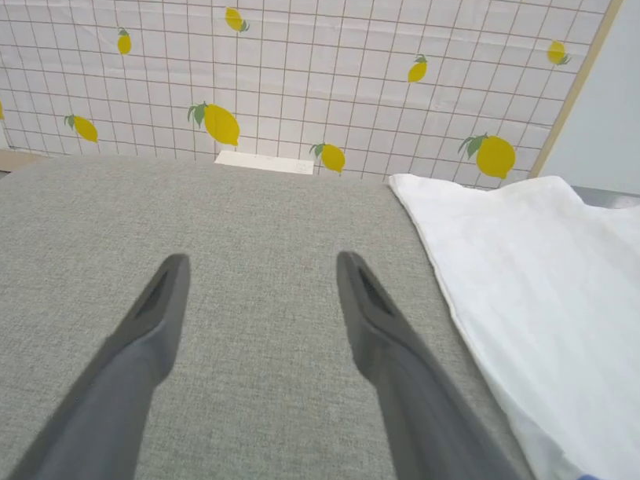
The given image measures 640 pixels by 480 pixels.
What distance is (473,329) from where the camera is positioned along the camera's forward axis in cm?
23.2

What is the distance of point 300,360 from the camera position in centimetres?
19.9

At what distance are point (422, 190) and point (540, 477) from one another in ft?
0.821

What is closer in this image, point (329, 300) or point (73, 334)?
point (73, 334)

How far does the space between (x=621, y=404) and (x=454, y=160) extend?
29.64 inches

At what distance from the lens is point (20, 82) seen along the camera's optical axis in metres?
0.787

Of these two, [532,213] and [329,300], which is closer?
[329,300]

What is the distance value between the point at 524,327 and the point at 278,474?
0.163m

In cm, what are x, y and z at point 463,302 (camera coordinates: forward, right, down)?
(25.0, 8.5, 3.7)

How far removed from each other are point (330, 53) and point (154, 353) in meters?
0.794

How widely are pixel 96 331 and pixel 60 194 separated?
0.579ft

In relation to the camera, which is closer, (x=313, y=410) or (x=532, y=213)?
(x=313, y=410)

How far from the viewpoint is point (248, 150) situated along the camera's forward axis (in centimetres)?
89.2

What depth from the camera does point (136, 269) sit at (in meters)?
0.234

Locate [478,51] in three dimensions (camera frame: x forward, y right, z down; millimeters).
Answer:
(769, 290, -351)

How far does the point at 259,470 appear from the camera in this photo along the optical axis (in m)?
0.152

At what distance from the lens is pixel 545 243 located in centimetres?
32.4

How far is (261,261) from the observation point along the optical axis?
0.850 ft

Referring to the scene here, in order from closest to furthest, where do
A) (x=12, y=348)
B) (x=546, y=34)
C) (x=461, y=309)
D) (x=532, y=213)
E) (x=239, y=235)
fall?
1. (x=12, y=348)
2. (x=461, y=309)
3. (x=239, y=235)
4. (x=532, y=213)
5. (x=546, y=34)

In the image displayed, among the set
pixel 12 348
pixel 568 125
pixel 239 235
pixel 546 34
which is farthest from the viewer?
pixel 568 125

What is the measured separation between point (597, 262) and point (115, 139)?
941 mm

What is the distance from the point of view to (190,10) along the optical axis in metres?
0.715

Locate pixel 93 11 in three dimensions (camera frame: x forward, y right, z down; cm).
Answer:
(70.7, -45.6, -47.1)
